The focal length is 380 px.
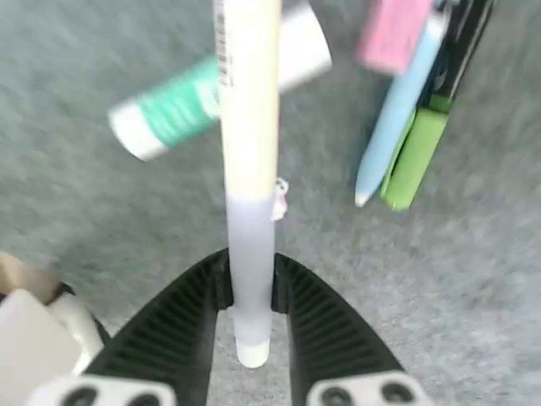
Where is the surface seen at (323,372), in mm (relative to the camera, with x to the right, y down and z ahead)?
(10, 36, 82)

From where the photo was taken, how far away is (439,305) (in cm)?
20.4

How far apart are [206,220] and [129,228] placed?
0.04m

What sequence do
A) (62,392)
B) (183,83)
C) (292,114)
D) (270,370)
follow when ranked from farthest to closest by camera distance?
(270,370) > (292,114) > (183,83) > (62,392)

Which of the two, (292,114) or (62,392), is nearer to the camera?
(62,392)

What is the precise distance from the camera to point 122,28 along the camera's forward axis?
14.2 centimetres

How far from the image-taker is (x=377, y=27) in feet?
0.43

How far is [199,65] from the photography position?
0.15 m

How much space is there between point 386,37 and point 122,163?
11.5cm

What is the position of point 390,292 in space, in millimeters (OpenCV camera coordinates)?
(58, 46, 199)

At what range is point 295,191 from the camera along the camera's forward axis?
0.565 ft

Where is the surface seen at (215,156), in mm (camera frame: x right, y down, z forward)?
(-27, -20, 163)

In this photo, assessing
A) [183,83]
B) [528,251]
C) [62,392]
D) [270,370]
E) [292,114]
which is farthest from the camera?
[270,370]

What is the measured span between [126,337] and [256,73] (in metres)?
0.07

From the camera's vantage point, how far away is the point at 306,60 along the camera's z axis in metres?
0.13

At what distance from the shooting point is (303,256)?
0.19 m

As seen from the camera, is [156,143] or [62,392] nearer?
[62,392]

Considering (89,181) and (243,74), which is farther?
(89,181)

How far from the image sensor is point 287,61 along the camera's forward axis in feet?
0.43

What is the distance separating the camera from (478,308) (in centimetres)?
20.5

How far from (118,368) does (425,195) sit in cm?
14.5

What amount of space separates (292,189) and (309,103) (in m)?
0.04

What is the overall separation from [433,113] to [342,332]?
0.10 meters
